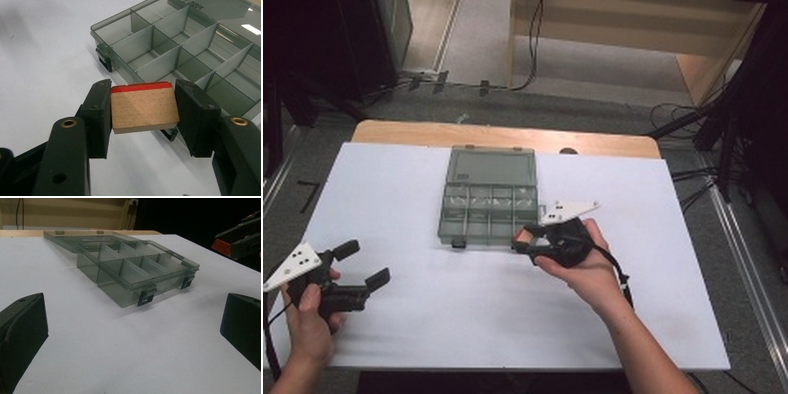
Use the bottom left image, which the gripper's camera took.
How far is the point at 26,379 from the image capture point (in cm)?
13.5

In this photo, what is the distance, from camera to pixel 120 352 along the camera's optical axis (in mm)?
185

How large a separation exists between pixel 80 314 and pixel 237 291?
0.359m

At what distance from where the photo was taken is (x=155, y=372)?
17.7 cm

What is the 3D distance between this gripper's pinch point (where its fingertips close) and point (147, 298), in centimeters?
14.9

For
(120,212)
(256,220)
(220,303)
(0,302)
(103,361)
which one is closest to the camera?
(103,361)

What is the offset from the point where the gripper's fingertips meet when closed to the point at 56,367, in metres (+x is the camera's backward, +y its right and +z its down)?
(-0.038, -0.065, 0.061)

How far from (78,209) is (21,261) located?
1.516 m

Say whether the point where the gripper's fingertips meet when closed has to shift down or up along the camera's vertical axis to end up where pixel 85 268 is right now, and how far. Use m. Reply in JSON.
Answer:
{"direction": "up", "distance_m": 0.047}

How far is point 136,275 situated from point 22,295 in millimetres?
160

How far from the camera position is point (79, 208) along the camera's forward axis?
1562 mm

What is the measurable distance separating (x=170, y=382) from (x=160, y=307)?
0.121 m

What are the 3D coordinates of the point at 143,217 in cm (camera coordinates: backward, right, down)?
(-162.2, 11.9, -70.8)

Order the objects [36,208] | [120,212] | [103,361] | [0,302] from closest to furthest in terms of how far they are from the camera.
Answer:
[103,361] → [0,302] → [36,208] → [120,212]

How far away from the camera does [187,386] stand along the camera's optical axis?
17.5 centimetres

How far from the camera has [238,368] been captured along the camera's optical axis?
0.710 ft

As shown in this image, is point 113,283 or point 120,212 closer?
point 113,283

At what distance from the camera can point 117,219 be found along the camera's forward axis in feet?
6.266

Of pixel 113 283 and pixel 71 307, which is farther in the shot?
pixel 113 283

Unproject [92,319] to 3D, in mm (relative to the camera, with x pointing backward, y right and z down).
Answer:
(-212, -46, 28)

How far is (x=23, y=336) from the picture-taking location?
0.067 metres

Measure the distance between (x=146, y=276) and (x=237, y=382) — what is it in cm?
16.3

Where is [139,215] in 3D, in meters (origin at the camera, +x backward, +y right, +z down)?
(-1.665, 0.077, -0.752)

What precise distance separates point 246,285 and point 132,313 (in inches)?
13.90

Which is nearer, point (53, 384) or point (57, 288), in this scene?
point (53, 384)

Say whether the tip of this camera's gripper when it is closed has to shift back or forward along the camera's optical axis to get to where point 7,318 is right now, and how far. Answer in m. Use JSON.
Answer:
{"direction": "back", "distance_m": 0.051}

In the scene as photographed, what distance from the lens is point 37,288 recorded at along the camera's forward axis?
22.9cm
